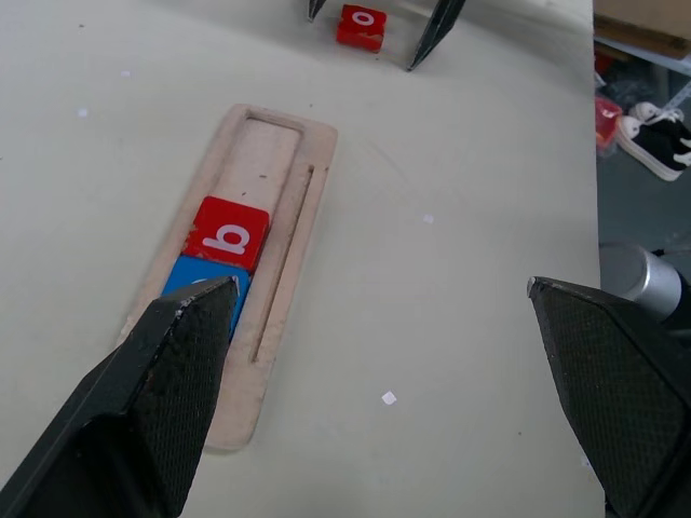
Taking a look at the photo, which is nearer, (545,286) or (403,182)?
(545,286)

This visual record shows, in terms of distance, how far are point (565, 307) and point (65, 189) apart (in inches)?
8.35

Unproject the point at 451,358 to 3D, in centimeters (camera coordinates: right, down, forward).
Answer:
(4.7, 4.4, 18.8)

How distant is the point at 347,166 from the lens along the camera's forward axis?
0.762 feet

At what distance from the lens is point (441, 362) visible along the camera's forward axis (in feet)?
0.612

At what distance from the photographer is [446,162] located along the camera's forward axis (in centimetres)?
24.5

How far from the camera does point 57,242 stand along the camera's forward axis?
18.4 cm

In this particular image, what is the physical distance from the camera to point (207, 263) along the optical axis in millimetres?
180

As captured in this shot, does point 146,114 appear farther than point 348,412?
Yes

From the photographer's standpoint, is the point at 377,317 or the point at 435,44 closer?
the point at 377,317

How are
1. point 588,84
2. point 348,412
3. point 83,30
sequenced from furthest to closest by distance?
point 588,84
point 83,30
point 348,412

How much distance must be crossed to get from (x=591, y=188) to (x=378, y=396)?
18.4 cm

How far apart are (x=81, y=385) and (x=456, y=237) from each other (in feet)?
0.615

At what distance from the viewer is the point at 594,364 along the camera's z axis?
0.076m

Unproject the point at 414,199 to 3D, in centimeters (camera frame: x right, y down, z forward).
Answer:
(3.7, -3.3, 22.9)

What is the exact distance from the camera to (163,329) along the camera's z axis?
0.227 feet

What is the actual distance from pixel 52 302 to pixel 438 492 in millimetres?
170

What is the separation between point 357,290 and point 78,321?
11.7cm

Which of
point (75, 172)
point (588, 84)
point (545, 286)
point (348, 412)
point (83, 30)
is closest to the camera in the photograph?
point (545, 286)

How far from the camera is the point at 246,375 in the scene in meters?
0.165

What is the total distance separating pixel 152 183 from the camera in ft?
0.678

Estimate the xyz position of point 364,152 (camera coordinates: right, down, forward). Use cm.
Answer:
(1.1, -6.0, 23.9)
